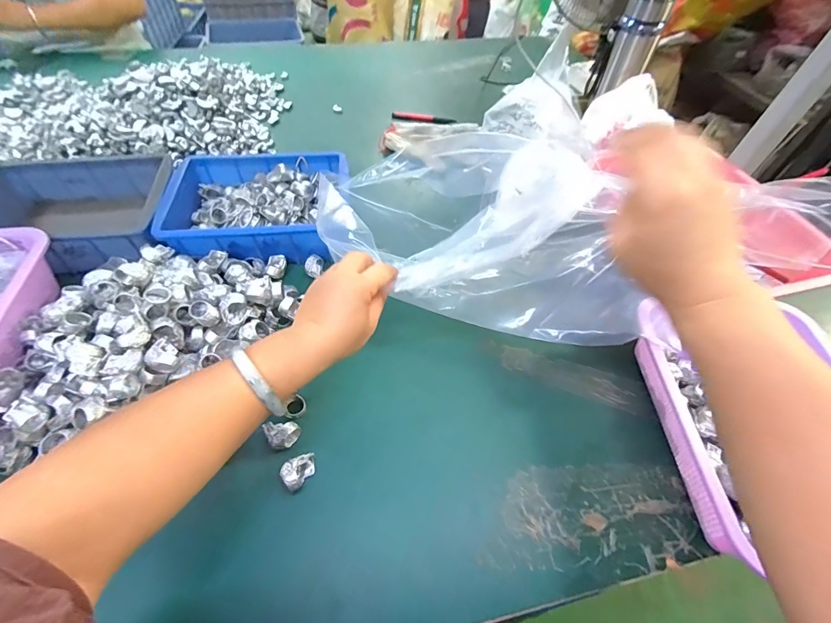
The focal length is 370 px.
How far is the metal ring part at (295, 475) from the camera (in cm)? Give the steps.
Endpoints: (297, 456), (297, 491)
Real span ≈ 3.4 cm
Span in pixels = 491 − 456 = 35 px
Depth = focal length × real span / span in pixels = 370 × 3.4 / 35 = 35.9 cm
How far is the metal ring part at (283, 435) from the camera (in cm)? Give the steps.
Endpoints: (263, 432), (301, 432)
Real span ≈ 3.9 cm
Span in pixels = 301 − 263 = 38 px
Depth = focal length × real span / span in pixels = 370 × 3.9 / 38 = 38.0 cm
